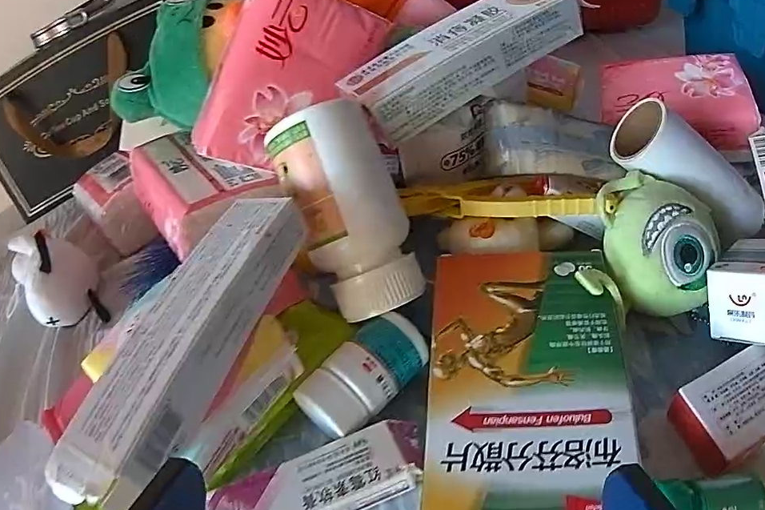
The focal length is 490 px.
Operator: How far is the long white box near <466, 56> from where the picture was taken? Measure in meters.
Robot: I'd say 0.228 m.
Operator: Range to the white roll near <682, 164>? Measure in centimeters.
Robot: Somewhere near 21.3 cm.
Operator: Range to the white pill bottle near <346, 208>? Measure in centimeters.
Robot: It's 21.5 cm away.
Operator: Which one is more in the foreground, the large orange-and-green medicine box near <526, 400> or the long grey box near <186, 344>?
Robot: The long grey box is nearer the lens.
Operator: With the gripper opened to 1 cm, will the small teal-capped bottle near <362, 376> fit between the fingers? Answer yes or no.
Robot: no
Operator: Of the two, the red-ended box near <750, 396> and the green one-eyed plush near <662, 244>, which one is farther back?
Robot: The green one-eyed plush sits farther back.
